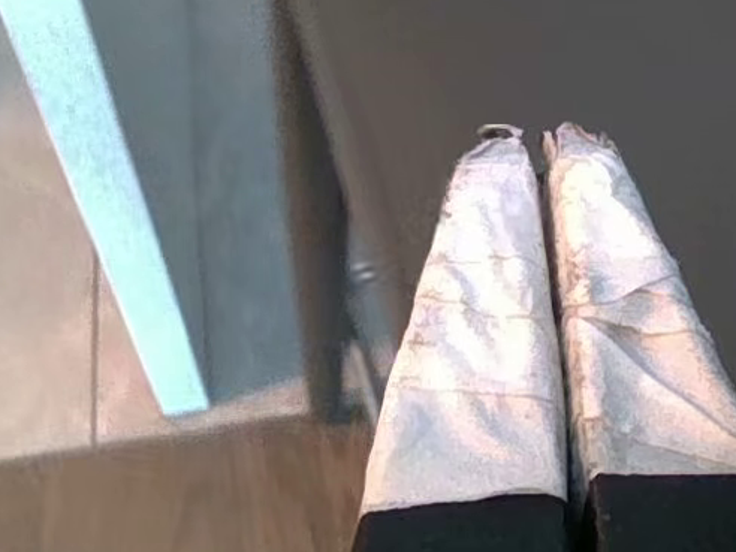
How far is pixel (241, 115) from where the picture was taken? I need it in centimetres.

111.6cm.

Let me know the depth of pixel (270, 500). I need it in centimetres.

85.3cm.

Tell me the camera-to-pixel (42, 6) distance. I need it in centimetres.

52.5cm.

